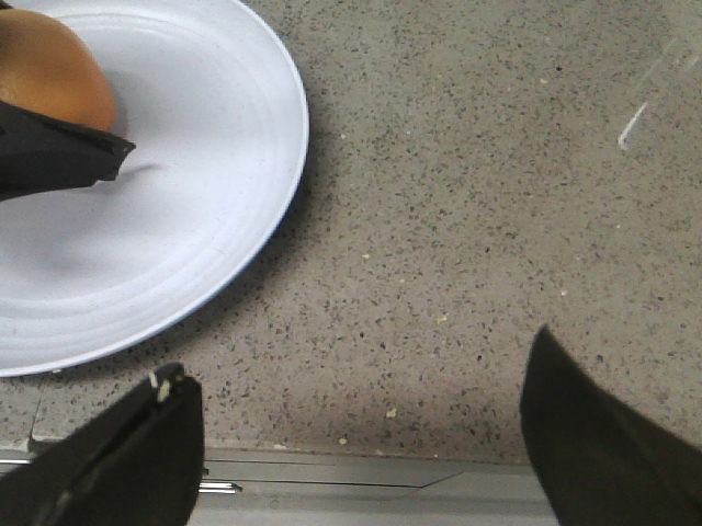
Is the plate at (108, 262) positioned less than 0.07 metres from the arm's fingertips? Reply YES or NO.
NO
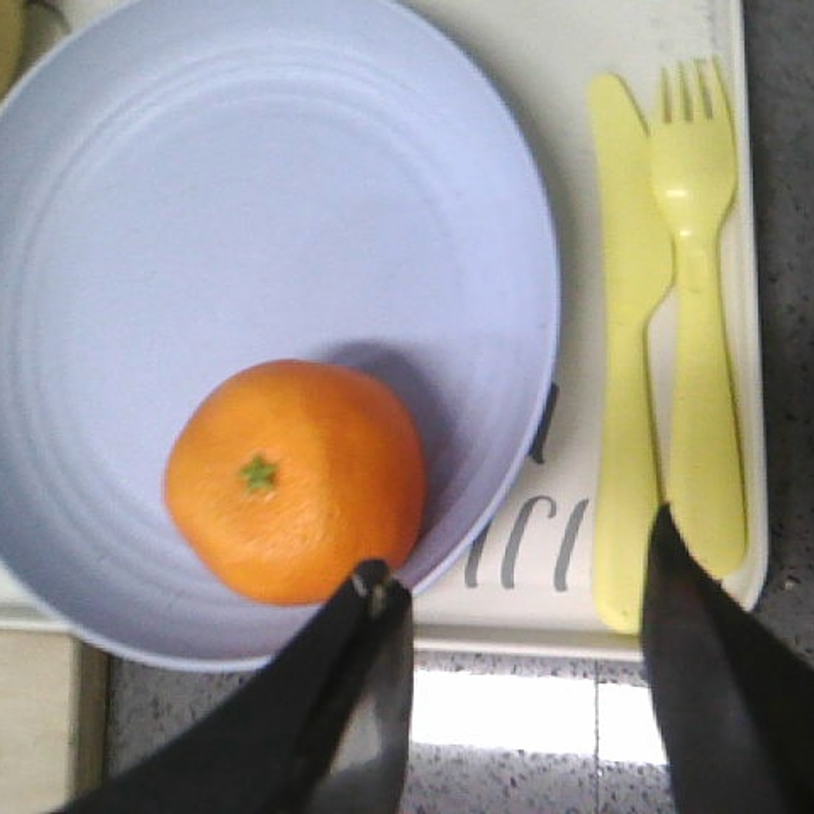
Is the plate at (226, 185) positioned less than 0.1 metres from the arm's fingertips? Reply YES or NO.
NO
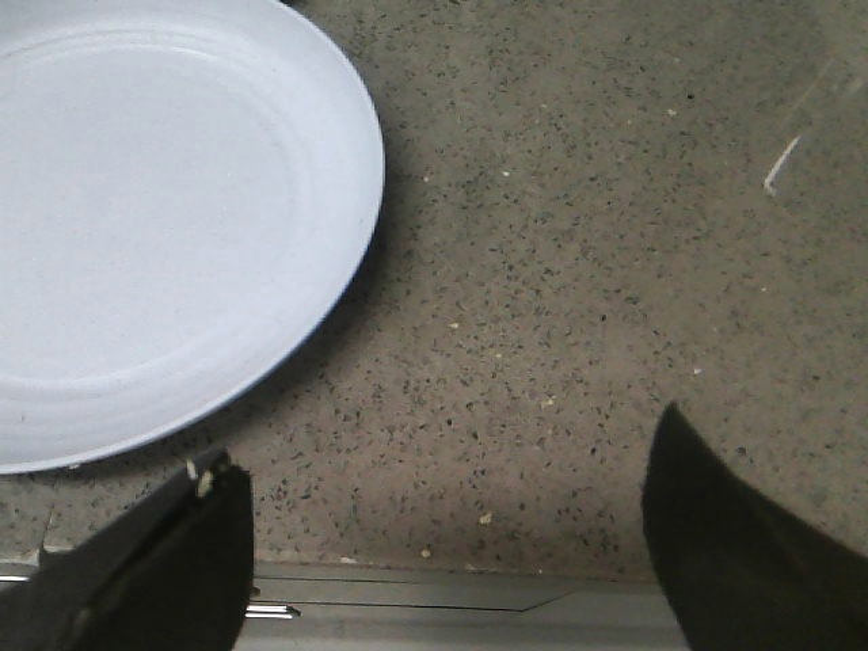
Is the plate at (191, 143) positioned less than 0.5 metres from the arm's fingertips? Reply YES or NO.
YES
